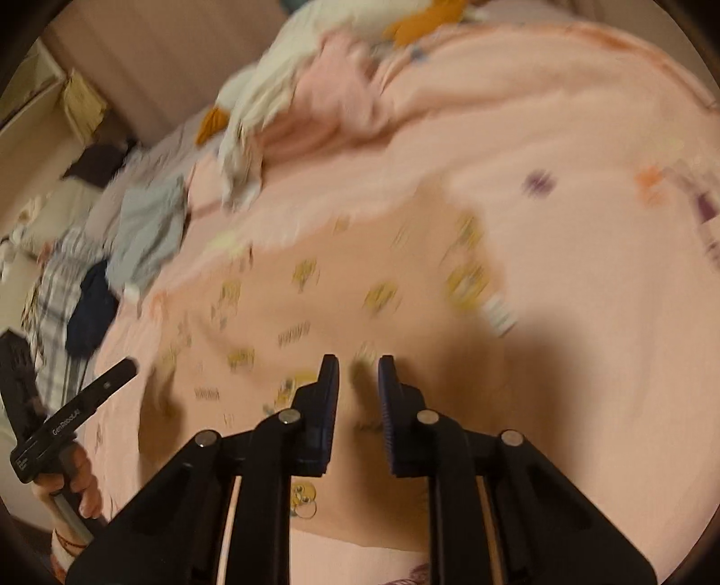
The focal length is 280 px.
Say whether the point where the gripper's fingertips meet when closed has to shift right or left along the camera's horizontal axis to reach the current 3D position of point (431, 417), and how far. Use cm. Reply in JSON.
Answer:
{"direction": "right", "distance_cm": 2.0}

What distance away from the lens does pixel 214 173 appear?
0.40m

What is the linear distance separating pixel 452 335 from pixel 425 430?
0.09 metres

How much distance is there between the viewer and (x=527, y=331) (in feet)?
0.45

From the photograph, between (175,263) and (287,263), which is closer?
(287,263)

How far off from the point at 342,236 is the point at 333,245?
1.1cm

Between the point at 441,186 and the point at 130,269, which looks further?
the point at 130,269

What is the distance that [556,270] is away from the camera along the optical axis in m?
0.14

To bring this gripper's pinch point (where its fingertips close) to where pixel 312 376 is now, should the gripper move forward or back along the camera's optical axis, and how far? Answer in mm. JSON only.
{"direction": "forward", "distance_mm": 44}

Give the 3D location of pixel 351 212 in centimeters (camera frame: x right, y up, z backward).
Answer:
(-0.8, 7.4, -24.2)

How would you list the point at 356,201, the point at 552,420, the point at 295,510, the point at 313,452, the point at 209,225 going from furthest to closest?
the point at 209,225, the point at 356,201, the point at 295,510, the point at 552,420, the point at 313,452

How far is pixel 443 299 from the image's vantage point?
0.16 metres

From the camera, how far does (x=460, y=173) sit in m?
0.21

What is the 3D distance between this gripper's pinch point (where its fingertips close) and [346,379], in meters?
0.04

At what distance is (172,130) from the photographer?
0.98 meters

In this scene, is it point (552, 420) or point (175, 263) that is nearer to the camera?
point (552, 420)

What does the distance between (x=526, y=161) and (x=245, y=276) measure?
28.9 centimetres

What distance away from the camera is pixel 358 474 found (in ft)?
0.44

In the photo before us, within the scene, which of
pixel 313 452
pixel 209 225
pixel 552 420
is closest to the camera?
pixel 313 452

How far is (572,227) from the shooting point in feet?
0.49

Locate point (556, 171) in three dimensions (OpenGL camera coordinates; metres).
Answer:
(0.162, 0.102, -0.171)

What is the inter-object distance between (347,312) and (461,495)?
149 mm

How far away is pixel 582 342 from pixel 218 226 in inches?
17.62

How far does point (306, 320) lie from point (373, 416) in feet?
0.29

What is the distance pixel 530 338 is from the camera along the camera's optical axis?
134 mm

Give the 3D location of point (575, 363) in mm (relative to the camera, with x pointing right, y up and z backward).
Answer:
(117, -37, -115)

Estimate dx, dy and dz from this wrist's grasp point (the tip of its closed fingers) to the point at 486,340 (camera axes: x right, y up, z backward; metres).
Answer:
(0.069, 0.012, -0.013)
